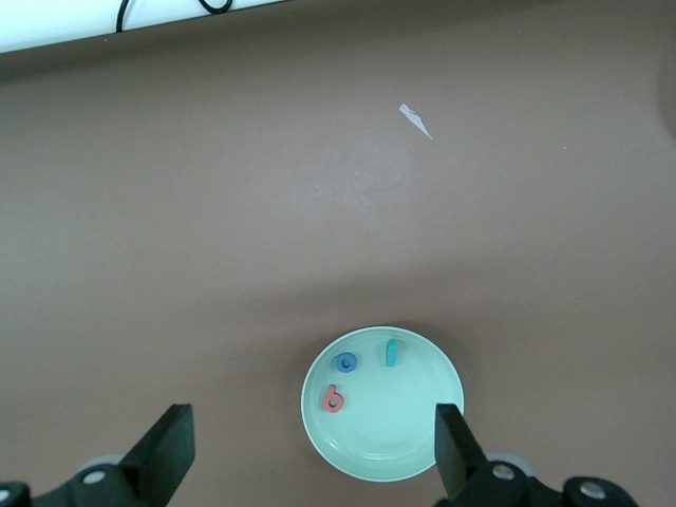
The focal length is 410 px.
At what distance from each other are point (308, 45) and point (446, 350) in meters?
0.406

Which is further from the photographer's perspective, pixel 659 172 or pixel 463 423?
pixel 659 172

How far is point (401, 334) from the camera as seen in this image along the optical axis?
19.54 inches

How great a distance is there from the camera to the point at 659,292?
49.8 centimetres

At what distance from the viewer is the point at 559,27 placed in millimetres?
474

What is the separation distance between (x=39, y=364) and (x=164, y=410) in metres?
0.174

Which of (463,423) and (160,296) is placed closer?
(463,423)

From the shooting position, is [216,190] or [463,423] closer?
[463,423]

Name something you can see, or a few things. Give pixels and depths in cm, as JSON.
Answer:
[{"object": "plate", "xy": [395, 428], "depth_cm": 51.8}]

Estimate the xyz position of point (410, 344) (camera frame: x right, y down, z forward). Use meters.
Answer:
(0.085, 0.107, 0.504)

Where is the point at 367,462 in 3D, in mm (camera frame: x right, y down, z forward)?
(33, 257, 514)

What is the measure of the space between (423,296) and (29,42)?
569 millimetres

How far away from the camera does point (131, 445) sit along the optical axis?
0.536 m

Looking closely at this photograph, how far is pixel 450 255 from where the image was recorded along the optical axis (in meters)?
0.502

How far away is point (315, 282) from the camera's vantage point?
51.0 centimetres

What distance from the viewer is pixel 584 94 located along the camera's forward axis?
0.480 m

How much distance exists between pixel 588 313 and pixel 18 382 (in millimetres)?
738

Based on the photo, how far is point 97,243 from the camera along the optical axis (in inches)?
20.23
